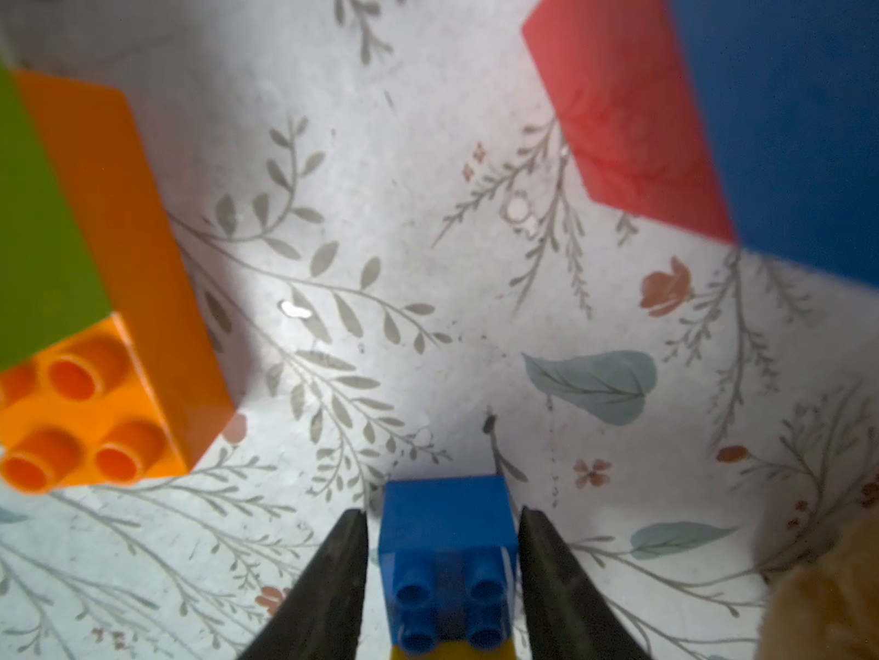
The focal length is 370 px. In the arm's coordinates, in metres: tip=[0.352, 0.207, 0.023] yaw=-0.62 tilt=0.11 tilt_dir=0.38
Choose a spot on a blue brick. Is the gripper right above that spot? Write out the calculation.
Blue brick: at (449, 527)
Where the gripper would land: (446, 534)
Gap right in the picture ≈ 0.000 m
Gap up in the picture ≈ 0.011 m
Picture right, in the arm's axes = (cos(yaw), sin(yaw)) = (cos(-0.62), sin(-0.62)) = (0.814, -0.581)
Picture up, in the arm's axes = (-sin(yaw), cos(yaw)) = (0.581, 0.814)
Move = gap right × picture right + gap up × picture up = 0.000 × (0.814, -0.581) + 0.011 × (0.581, 0.814) = (0.006, 0.009) m
New position = tip + move = (0.352, 0.207) + (0.006, 0.009) = (0.358, 0.216) m
Distance to move = √(0.006² + 0.009²) = 0.011 m
Lined up (within 0.02 m)? 0.011 < 0.02, so yes
